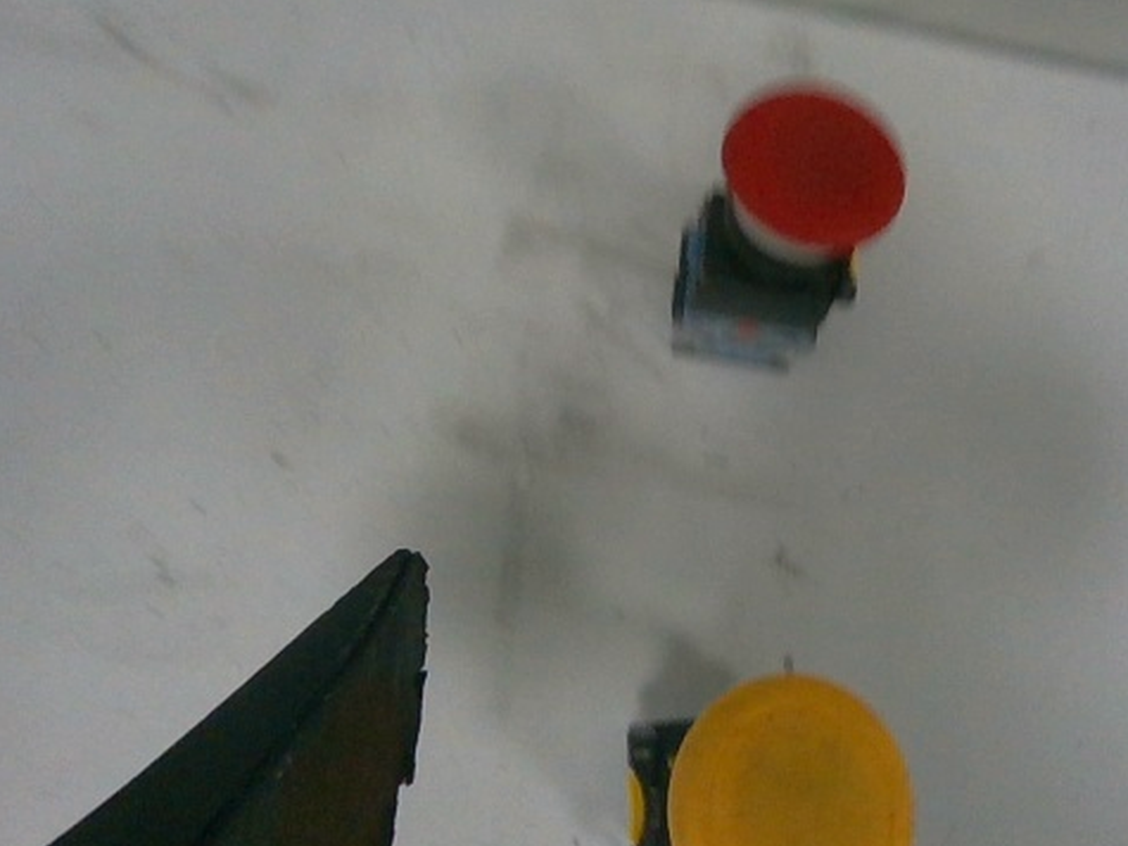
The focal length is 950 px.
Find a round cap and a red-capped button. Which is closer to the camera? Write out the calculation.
Round cap: at (789, 790), depth: about 13.9 cm
Red-capped button: at (813, 172), depth: about 18.5 cm
Depths: 13.9 < 18.5
Answer: round cap
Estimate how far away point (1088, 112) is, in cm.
30.7
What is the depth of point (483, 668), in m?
0.206
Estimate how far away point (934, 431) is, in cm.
25.1
